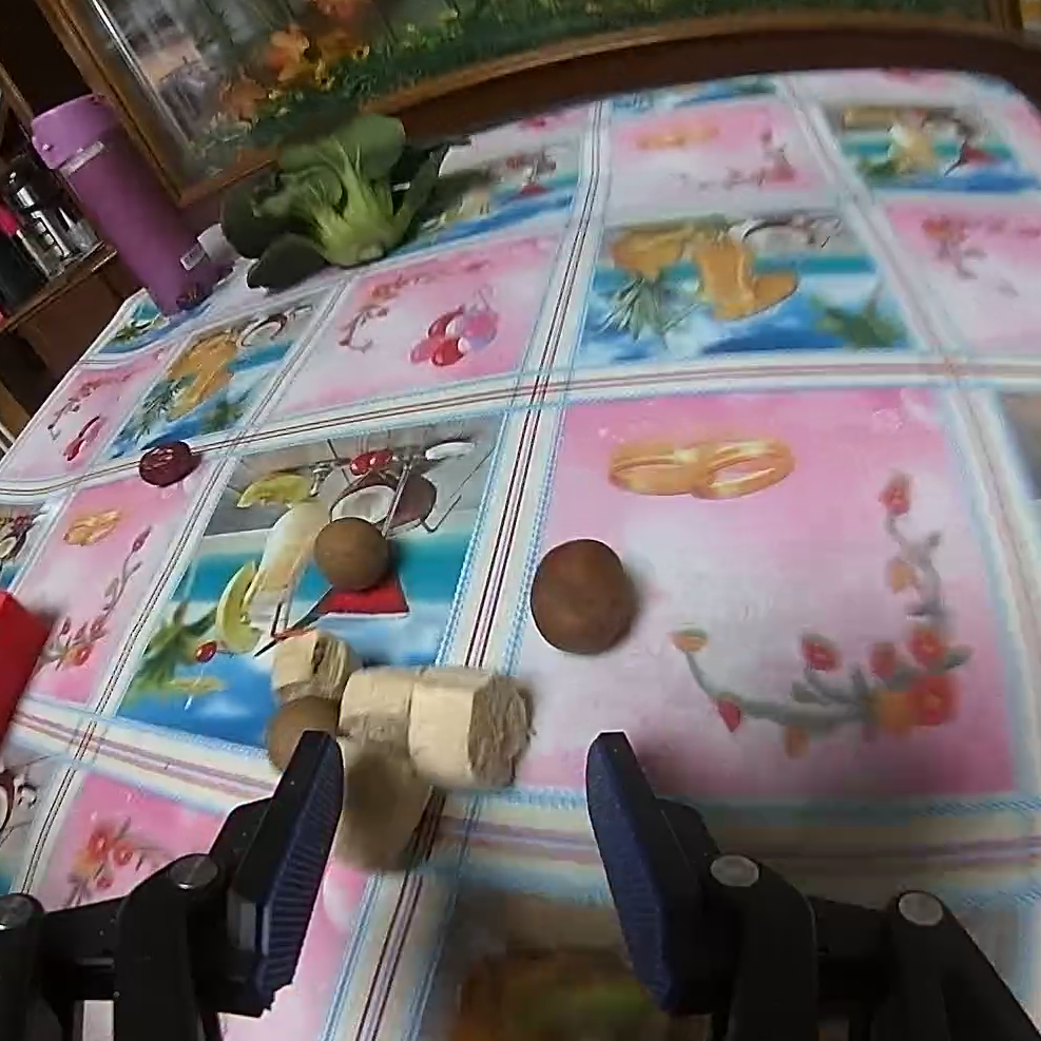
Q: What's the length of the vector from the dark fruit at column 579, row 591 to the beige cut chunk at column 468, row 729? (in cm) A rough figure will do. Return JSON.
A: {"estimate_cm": 4}
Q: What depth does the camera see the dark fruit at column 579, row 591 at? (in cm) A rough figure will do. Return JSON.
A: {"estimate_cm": 14}
